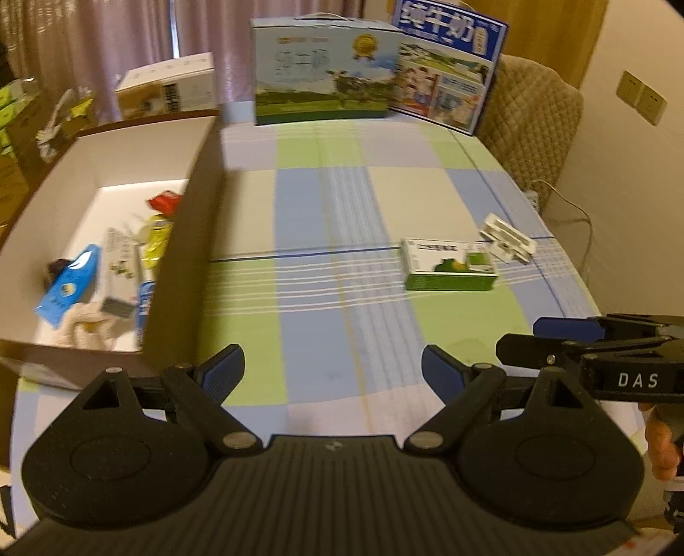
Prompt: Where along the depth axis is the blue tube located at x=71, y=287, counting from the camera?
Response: approximately 26.9 centimeters

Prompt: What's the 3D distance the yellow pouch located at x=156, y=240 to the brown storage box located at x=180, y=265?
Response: approximately 13.1 centimeters

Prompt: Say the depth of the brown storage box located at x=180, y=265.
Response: approximately 23.8 centimeters

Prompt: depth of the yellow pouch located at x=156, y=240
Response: approximately 33.3 centimeters

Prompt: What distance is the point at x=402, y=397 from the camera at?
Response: approximately 26.9 centimeters

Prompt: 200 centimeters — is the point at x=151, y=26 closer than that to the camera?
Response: yes

